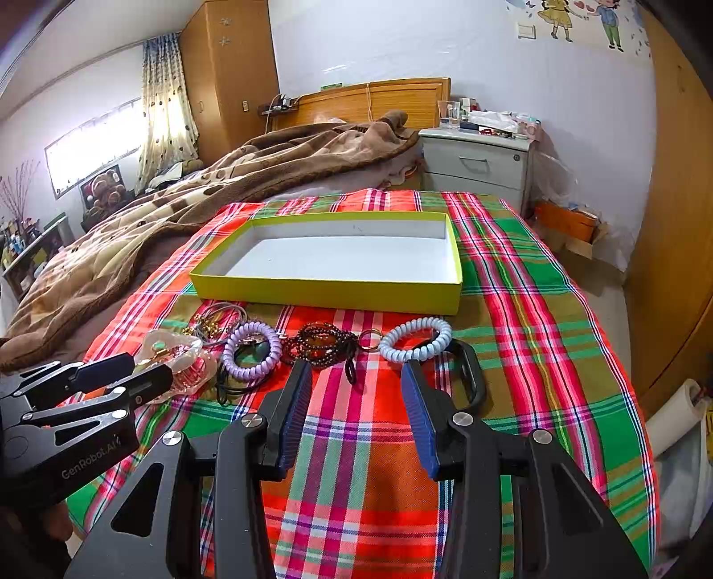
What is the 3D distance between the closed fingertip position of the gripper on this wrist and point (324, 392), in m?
0.061

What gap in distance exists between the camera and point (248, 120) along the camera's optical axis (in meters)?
1.680

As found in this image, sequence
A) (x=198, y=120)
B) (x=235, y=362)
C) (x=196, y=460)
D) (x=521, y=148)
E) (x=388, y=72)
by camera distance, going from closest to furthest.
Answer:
(x=196, y=460), (x=235, y=362), (x=521, y=148), (x=388, y=72), (x=198, y=120)

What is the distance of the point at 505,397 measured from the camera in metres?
0.158

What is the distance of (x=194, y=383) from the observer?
184 millimetres

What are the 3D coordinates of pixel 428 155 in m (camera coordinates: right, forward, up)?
(0.268, 0.879, 0.524)

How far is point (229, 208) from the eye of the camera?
51.4cm

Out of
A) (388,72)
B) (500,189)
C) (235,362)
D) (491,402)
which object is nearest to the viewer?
(491,402)

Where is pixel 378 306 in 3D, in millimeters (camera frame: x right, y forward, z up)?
(21, 236, -6)

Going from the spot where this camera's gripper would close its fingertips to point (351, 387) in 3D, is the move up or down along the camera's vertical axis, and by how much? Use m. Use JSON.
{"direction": "down", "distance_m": 0.024}

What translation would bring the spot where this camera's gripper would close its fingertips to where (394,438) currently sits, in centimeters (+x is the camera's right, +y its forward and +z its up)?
(2.3, 1.9, -4.7)

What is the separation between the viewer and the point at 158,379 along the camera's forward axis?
0.432 feet

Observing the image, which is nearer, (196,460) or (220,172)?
(196,460)

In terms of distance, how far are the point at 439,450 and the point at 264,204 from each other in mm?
545

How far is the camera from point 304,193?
26.31 inches

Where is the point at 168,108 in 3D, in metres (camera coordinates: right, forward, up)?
(-1.697, 1.601, 1.748)

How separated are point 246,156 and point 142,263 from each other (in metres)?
1.005

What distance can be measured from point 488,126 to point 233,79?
183.6 cm

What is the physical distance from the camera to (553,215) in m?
0.861

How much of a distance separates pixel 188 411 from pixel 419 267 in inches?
10.03

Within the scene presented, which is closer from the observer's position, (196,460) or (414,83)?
(196,460)

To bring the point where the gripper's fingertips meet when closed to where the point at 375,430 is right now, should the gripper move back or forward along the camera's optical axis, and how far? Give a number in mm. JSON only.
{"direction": "forward", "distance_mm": 25}

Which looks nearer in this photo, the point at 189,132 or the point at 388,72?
the point at 388,72

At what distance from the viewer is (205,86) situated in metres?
1.433

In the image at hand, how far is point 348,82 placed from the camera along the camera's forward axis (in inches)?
53.57

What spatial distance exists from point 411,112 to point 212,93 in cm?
152.6

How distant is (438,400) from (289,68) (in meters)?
2.416
